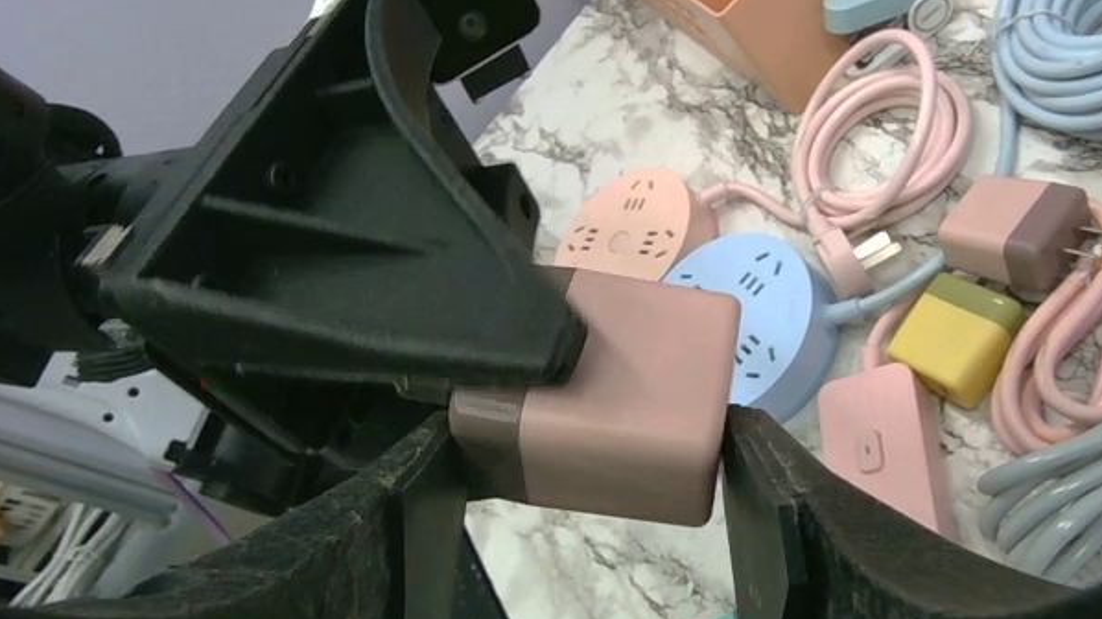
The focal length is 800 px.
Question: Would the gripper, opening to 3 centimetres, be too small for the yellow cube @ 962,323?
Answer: yep

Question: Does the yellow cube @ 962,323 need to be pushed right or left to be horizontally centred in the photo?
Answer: left

